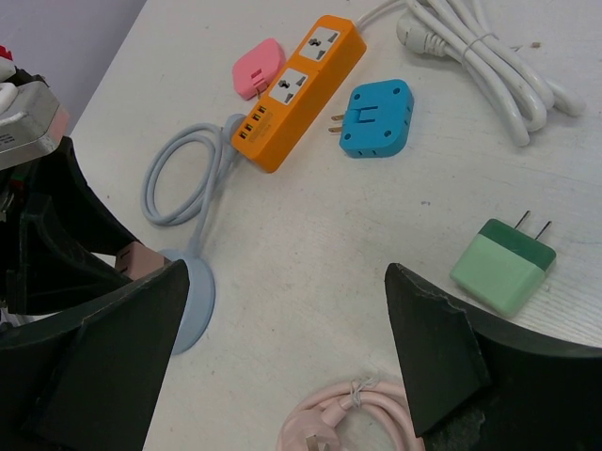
the orange power strip at (331, 49) maximum length (centimeters): 15.7
farther from viewpoint the orange power strip at (331, 49) vs the green two-pronged plug at (502, 268): orange power strip
the orange power strip at (331, 49) grip opening (centimeters): 5.5
